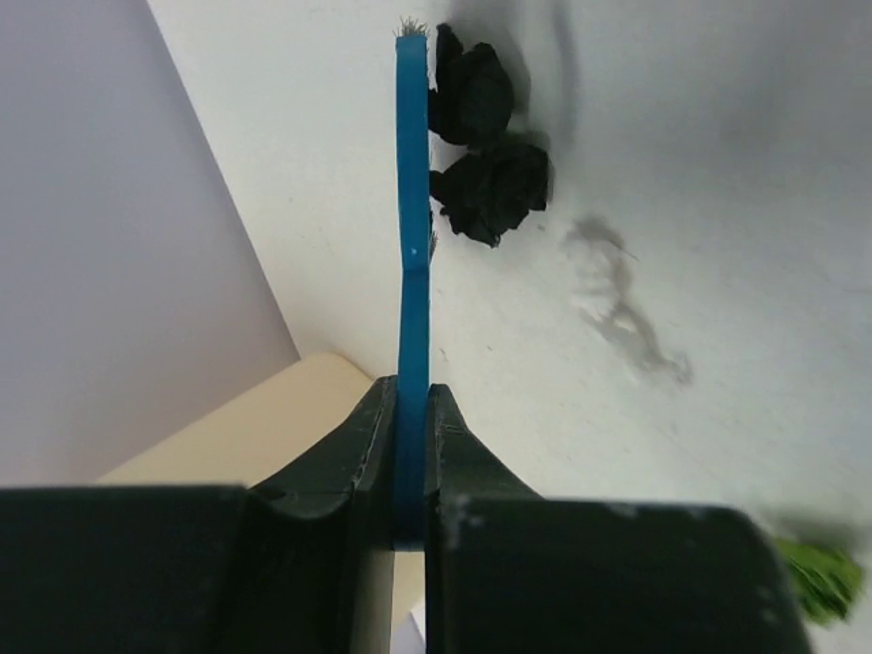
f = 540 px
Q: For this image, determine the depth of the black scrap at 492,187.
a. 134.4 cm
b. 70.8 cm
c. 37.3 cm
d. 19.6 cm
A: d. 19.6 cm
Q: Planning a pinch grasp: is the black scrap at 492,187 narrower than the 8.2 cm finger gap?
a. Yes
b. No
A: a. Yes
